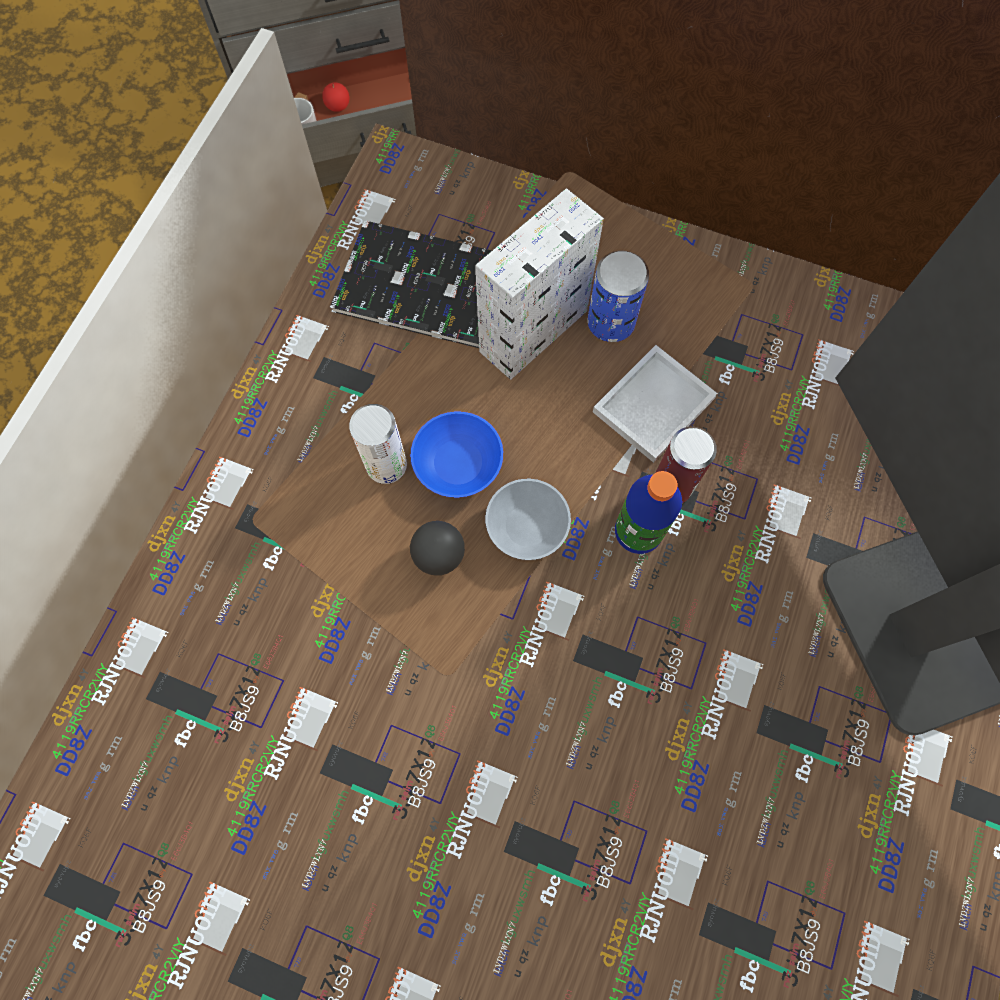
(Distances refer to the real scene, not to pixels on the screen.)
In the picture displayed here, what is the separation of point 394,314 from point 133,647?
1.781ft

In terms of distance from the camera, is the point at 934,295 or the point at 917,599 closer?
the point at 934,295

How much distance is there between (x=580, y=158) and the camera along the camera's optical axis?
4.539 ft

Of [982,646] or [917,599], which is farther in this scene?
[917,599]

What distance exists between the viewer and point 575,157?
1386 millimetres

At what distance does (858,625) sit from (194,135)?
1071 millimetres

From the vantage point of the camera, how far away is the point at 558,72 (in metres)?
1.241

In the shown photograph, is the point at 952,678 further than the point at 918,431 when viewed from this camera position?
Yes

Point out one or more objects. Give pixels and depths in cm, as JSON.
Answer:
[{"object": "ball", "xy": [437, 548], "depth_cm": 99.0}, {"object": "bowl", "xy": [456, 454], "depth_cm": 109.6}]

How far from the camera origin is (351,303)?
1.161 metres

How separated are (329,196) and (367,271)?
126.5cm

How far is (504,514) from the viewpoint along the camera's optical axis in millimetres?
1065

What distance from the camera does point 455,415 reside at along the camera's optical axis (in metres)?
1.086

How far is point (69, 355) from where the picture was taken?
1032mm

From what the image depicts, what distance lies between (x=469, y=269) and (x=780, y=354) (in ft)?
1.455

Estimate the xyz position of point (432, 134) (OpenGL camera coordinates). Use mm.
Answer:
(-117, 636, -1467)

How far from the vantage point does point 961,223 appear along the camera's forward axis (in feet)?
2.423

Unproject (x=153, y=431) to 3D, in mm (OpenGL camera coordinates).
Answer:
(-523, 103, -1273)
